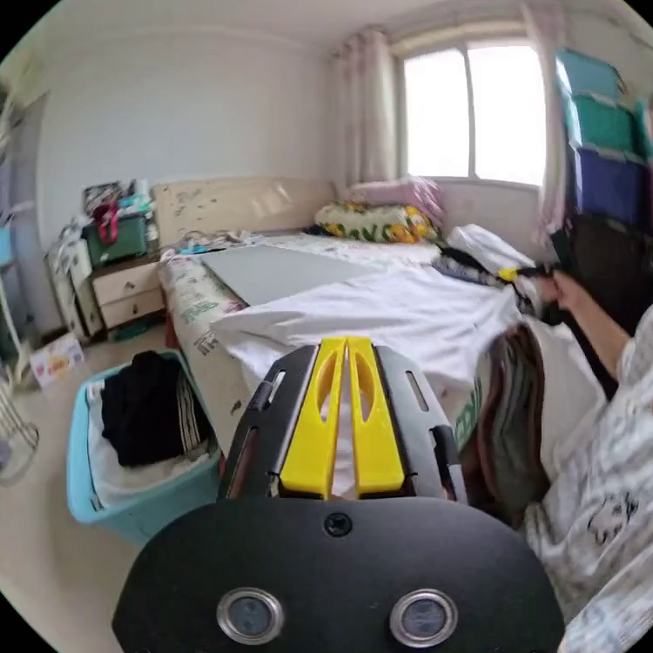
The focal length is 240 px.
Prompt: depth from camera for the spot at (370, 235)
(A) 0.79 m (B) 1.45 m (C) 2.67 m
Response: (C)

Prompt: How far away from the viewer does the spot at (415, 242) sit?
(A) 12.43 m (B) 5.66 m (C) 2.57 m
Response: (C)

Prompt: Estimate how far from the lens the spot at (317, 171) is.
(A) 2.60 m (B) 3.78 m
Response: (B)

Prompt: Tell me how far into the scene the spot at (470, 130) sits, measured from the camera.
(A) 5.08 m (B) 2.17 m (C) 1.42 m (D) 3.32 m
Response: (B)

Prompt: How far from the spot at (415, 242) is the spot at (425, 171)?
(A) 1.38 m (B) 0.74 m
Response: (A)

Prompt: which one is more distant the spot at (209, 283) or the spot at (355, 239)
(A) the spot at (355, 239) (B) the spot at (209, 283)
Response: (A)

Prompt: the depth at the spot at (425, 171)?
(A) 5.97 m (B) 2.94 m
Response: (B)

